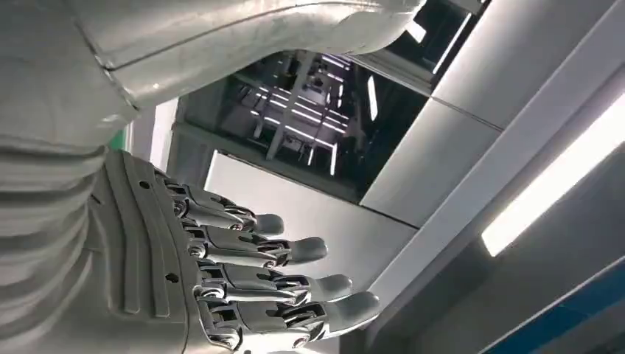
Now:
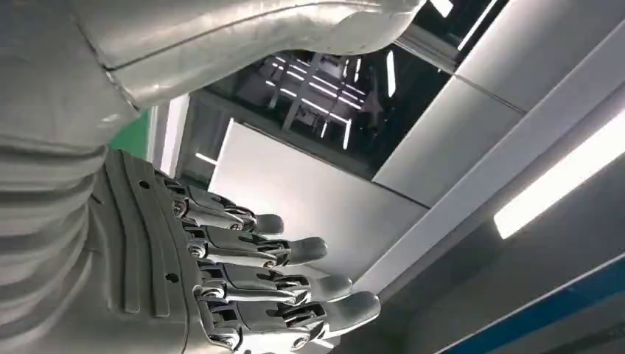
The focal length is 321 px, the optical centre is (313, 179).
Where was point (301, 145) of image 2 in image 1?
[286, 173]
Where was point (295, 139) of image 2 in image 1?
[280, 168]
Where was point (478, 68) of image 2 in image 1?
[453, 90]
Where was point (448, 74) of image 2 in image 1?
[425, 97]
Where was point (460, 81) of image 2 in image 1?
[437, 103]
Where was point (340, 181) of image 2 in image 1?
[328, 206]
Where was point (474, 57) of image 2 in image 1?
[448, 79]
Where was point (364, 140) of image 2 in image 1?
[350, 164]
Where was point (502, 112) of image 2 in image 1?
[480, 131]
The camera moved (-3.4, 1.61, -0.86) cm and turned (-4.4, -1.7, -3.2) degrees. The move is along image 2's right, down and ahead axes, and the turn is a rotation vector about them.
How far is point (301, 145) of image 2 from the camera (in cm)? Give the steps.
Match in image 1: (286, 173)
Lens distortion: small
Without the rotation = (286, 173) rotated by (4.4, 1.7, 3.2) degrees = (297, 147)
Parallax in x = 297 − 301 = -4 px, too small to triangulate
Depth ≈ 289.1 cm
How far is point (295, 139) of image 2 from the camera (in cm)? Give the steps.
Match in image 1: (280, 168)
Lens distortion: small
Without the rotation = (280, 168) rotated by (4.4, 1.7, 3.2) degrees = (291, 142)
Parallax in x = 291 − 295 = -4 px, too small to triangulate
Depth ≈ 286.9 cm
